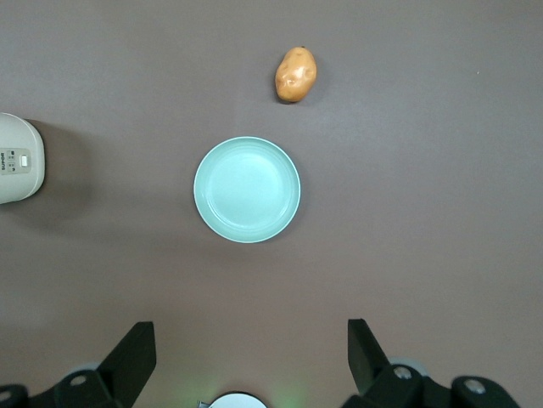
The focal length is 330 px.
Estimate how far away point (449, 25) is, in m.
0.581
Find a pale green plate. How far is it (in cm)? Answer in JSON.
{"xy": [246, 180], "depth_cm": 61.8}
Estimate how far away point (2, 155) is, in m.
0.512
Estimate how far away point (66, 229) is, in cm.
64.7
